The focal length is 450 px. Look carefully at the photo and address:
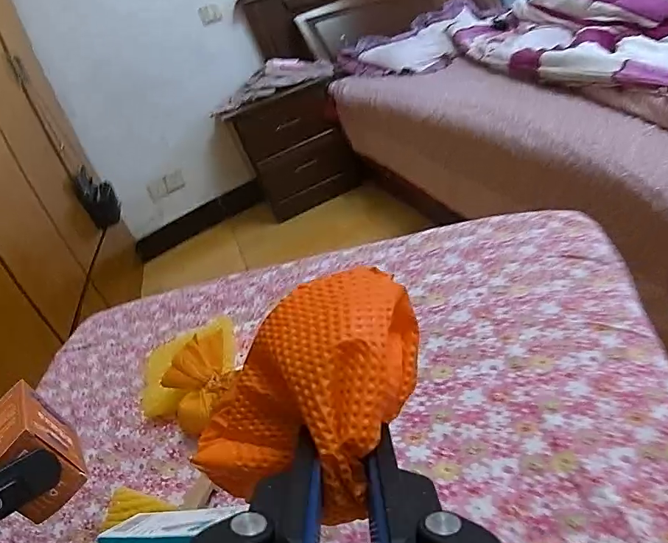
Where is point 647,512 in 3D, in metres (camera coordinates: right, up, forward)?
(0.141, -0.103, 0.144)

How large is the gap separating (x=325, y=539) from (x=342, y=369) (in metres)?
0.142

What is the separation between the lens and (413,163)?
1361 mm

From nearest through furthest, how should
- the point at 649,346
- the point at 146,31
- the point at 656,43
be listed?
the point at 649,346, the point at 656,43, the point at 146,31

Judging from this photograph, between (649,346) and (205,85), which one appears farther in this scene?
(205,85)

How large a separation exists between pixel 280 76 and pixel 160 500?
179.4 cm

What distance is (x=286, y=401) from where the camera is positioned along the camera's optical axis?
0.374 ft

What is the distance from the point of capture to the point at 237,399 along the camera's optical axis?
0.127 metres

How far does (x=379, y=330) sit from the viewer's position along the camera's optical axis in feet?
0.373

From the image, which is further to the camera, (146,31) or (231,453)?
(146,31)

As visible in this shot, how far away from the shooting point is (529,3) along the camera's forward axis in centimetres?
143.6

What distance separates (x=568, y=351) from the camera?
0.787 feet

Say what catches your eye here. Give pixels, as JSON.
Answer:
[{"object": "orange foam net", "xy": [325, 372]}]

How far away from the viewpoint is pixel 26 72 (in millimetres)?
1291

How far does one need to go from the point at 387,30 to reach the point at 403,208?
0.933 metres

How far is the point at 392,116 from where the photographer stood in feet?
4.350

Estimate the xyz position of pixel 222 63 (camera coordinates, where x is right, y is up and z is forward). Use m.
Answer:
(-0.503, 0.960, 1.875)

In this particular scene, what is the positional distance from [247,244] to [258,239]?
0.167ft
